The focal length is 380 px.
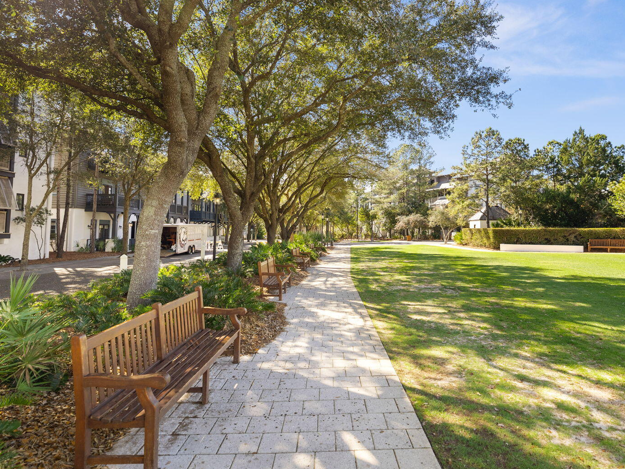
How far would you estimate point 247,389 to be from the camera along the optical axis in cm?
482

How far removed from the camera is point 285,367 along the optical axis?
18.1ft

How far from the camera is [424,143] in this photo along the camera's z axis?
1410 cm

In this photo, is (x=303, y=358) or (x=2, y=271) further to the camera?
(x=2, y=271)

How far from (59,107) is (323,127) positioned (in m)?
12.4

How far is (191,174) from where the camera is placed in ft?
64.6

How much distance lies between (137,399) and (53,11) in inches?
262

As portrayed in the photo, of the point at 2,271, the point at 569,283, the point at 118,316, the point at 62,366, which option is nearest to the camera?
the point at 62,366

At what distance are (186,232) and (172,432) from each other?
1108 inches

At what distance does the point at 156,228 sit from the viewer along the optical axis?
22.9ft

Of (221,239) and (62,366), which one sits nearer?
(62,366)

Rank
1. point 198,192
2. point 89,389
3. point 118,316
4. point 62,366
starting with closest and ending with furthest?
point 89,389
point 62,366
point 118,316
point 198,192

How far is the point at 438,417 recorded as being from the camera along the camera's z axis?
3910 millimetres

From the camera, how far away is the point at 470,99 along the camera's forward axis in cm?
1067

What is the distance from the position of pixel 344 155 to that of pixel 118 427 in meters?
20.3

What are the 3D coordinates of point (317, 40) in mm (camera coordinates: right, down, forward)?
(178, -5231, 9837)

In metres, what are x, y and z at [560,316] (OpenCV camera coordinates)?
(5.43, 1.79, 7.91)

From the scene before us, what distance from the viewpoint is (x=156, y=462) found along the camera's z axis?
3187 millimetres

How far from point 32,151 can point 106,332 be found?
62.4 feet

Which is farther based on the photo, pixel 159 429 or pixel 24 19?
pixel 24 19

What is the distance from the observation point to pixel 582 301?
9381 millimetres

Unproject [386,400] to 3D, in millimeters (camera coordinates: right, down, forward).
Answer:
(863, 1862, 4362)

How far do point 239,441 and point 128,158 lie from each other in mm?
23893
